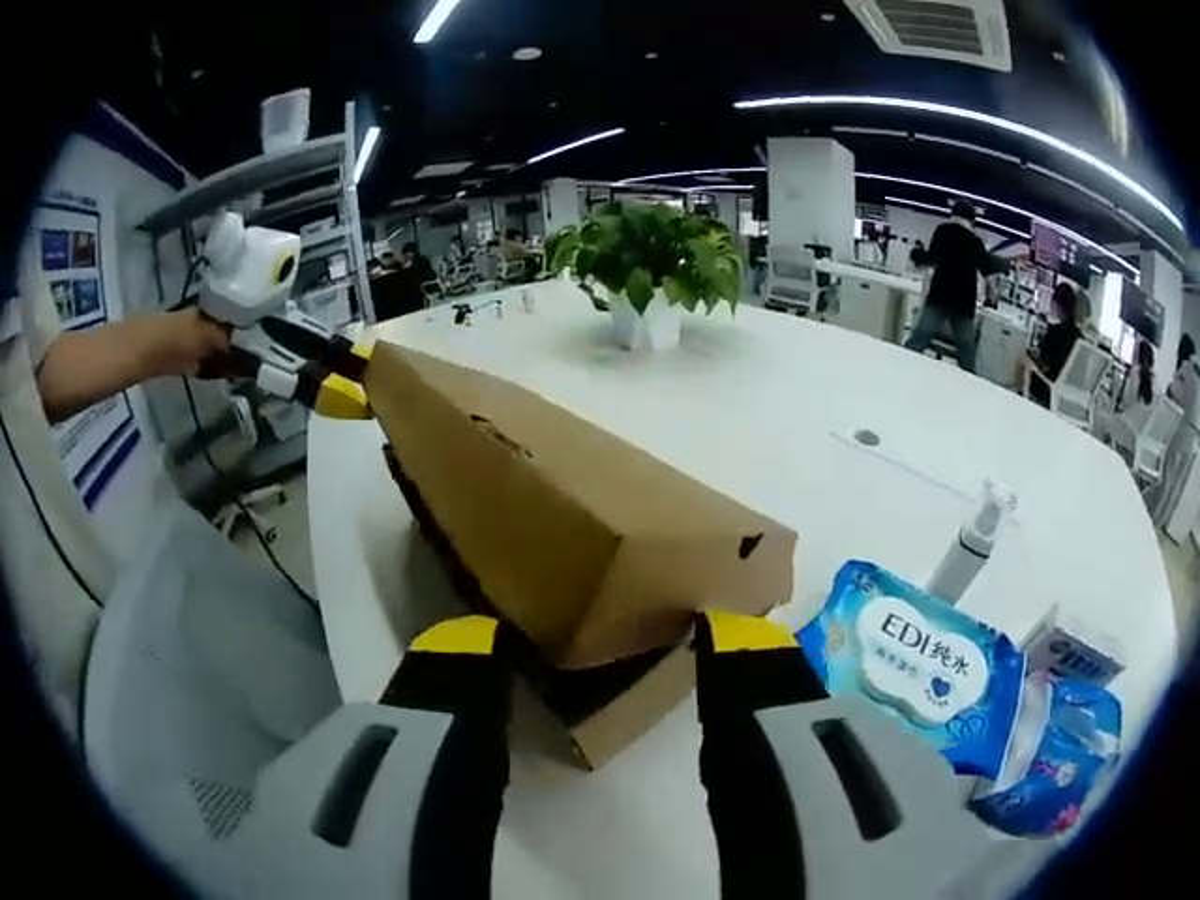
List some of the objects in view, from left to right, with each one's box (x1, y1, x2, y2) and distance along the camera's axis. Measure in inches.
1. white office chair: [441, 259, 476, 296], 223.1 in
2. white office chair: [495, 253, 527, 283], 218.9 in
3. green potted plant: [548, 202, 742, 351], 24.2 in
4. white office chair: [763, 246, 819, 317], 111.6 in

